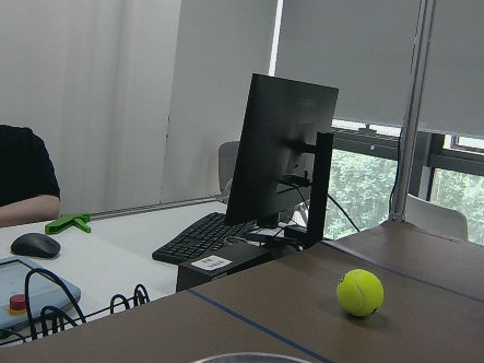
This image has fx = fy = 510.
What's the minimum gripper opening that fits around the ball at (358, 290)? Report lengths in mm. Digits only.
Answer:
66
